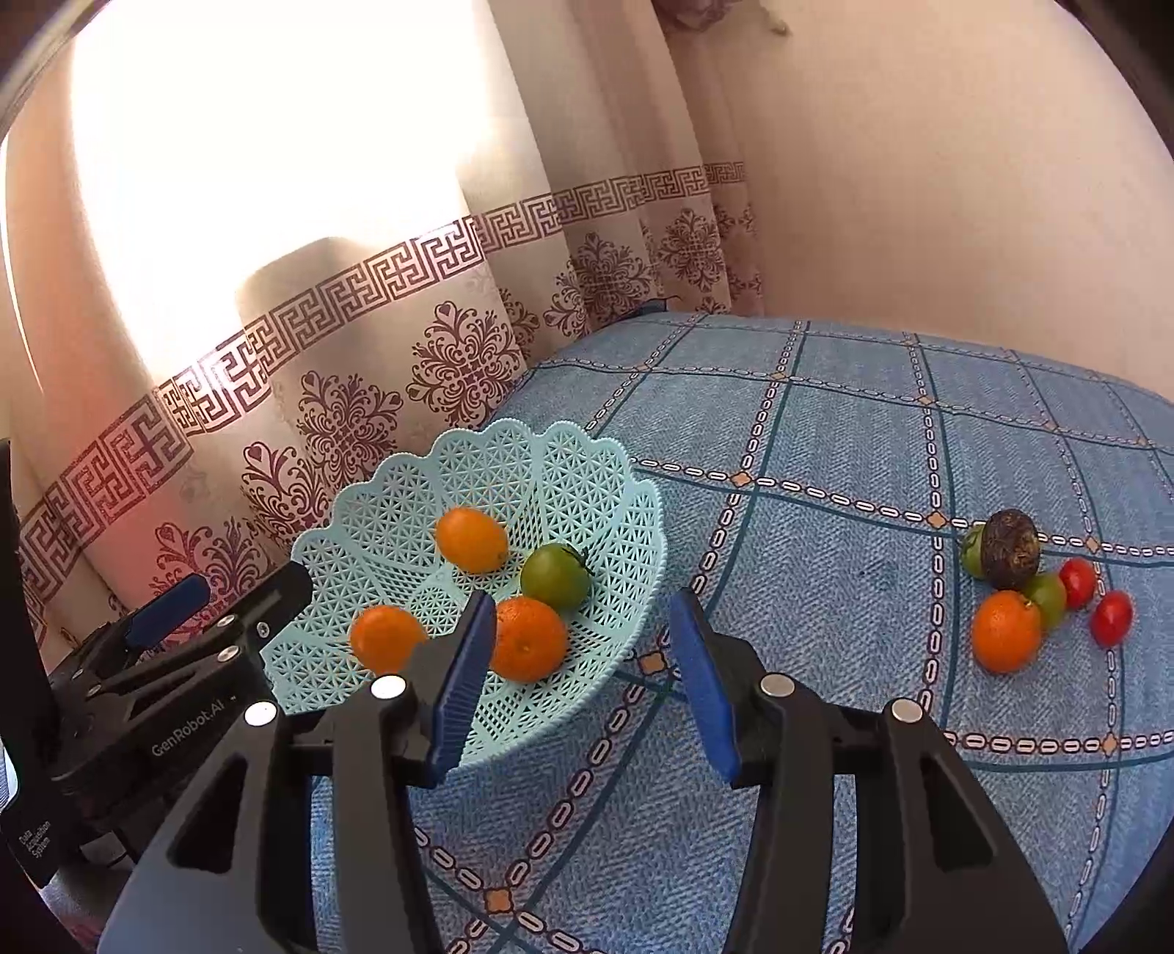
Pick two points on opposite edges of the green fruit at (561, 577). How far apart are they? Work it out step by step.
Actual span ~ 3.4 cm
Edges: (526, 561), (589, 590)
Apparent span = sqrt((589 - 526)**2 + (590 - 561)**2) = 69 px
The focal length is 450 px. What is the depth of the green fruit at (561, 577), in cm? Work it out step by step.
Distance = focal length * actual span / apparent span = 450 * 3.4 / 69 = 22.2 cm
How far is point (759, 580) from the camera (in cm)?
21.0
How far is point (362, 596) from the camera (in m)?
0.247
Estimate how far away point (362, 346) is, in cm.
38.4
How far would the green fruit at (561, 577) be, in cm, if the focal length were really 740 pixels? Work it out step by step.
Distance = focal length * actual span / apparent span = 740 * 3.4 / 69 = 36.5 cm
